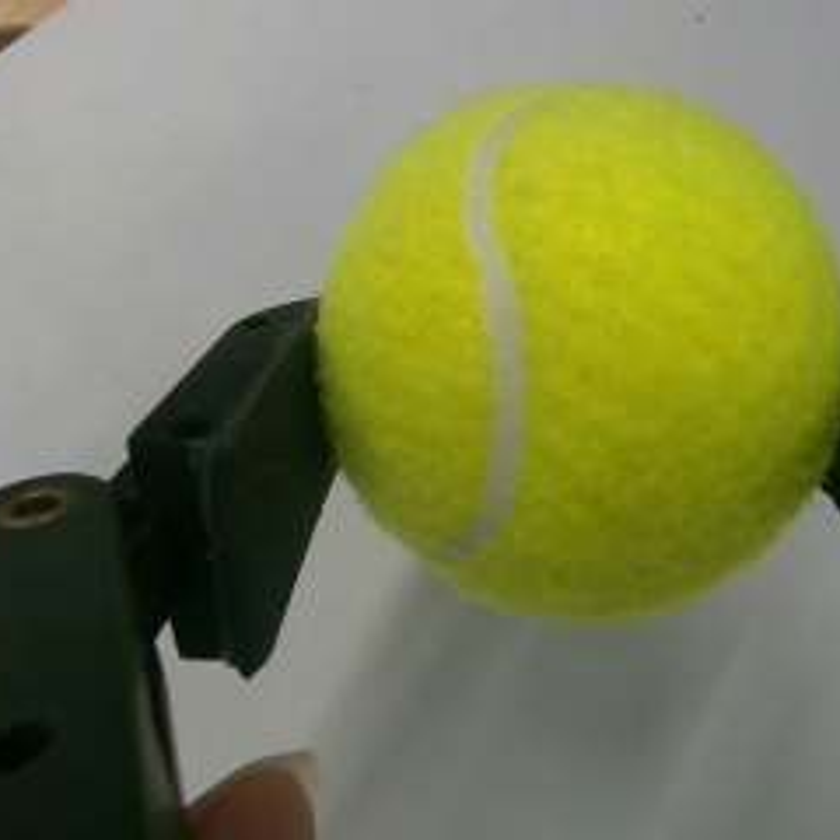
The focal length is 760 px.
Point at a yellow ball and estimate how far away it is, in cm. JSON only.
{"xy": [582, 351], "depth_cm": 8.1}
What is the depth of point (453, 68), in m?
0.221
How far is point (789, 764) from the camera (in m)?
0.153
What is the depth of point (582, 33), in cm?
22.9
